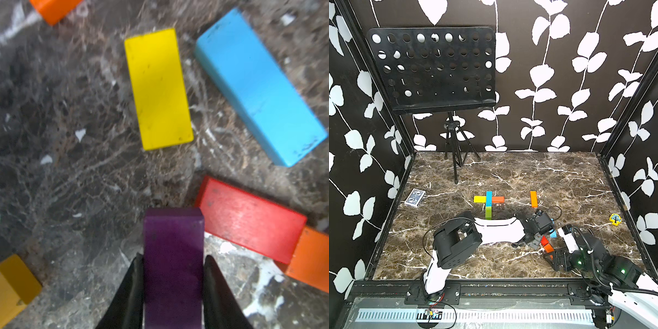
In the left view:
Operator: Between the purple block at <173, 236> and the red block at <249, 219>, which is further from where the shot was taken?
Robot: the red block
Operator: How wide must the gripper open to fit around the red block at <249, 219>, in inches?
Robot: 1.1 in
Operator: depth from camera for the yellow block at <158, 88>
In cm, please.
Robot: 10.6 cm
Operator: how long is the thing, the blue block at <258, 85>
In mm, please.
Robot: 86 mm
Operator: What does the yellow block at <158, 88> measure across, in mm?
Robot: 30 mm
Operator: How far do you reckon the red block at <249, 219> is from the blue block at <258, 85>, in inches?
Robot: 2.8 in
